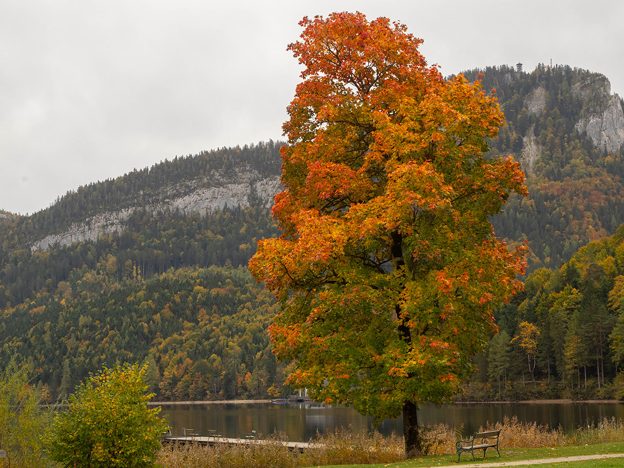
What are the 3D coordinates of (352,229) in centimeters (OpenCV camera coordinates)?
(118, -13, 1764)

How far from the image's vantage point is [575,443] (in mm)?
23641

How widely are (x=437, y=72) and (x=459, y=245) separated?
6.57 meters

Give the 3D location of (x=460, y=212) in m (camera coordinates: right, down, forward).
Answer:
(4.74, -0.69, 19.31)

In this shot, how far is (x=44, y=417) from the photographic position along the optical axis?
27.3m

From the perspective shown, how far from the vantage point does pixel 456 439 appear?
2550 cm

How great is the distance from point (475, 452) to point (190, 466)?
33.0ft

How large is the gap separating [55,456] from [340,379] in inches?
318

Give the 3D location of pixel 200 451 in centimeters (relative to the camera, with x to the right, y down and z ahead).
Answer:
(-429, 837, 2325)

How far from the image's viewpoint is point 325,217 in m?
18.0

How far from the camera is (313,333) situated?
18.3 meters

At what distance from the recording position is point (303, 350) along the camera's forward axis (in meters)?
18.8

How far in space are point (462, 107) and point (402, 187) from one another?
4082mm

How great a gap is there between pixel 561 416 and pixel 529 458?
48565 millimetres

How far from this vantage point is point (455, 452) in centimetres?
2311

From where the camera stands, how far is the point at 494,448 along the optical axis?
23219mm

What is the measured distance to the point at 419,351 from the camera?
55.5 feet

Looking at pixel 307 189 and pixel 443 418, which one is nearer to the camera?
pixel 307 189

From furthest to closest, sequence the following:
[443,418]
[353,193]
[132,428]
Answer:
[443,418]
[353,193]
[132,428]

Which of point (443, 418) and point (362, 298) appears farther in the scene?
point (443, 418)

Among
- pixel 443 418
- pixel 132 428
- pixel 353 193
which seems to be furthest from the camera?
pixel 443 418

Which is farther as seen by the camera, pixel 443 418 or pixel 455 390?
pixel 443 418

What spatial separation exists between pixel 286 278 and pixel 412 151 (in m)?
5.45
